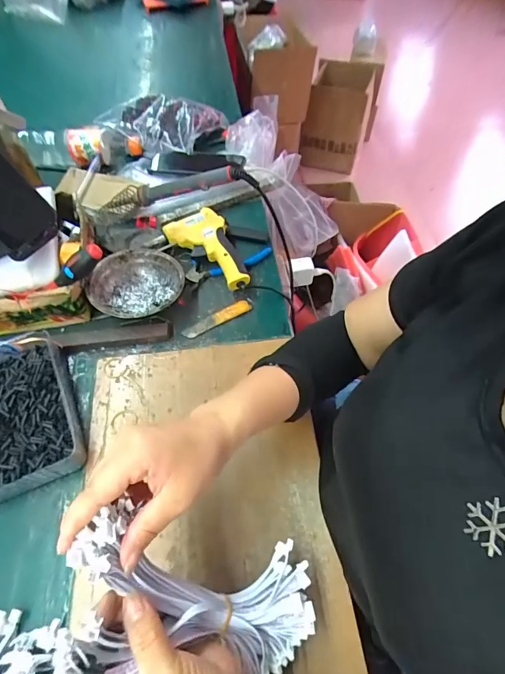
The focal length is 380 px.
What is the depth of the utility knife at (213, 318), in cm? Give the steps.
Edge pixels: (184, 336), (251, 302)
Physical size across the line of sight ≈ 10.6 cm
Size in pixels = sqrt((251 - 184)^2 + (336 - 302)^2) = 75 px
Depth = focal length * physical size / size in pixels = 380 * 10.6 / 75 = 53.7 cm
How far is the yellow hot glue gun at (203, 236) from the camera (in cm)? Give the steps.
Edge pixels: (198, 211), (233, 291)
Physical size across the line of sight ≈ 13.1 cm
Size in pixels = sqrt((233 - 198)^2 + (291 - 211)^2) = 87 px
Depth = focal length * physical size / size in pixels = 380 * 13.1 / 87 = 57.2 cm
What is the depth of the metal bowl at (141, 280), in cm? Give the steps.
Edge pixels: (85, 284), (184, 284)
Physical size across the line of sight ≈ 14.0 cm
Size in pixels = 184 - 85 = 99 px
Depth = focal length * physical size / size in pixels = 380 * 14.0 / 99 = 53.7 cm
